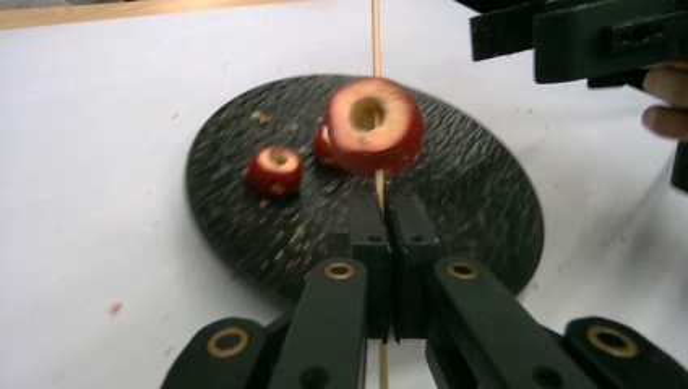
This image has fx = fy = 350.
How wide do my fingers need to spread to hold the small round red fruit near (273, 172)?
=> 2.9 cm.
How far away from the viewer does the small round red fruit near (273, 172) sit?
=> 18.7 cm.
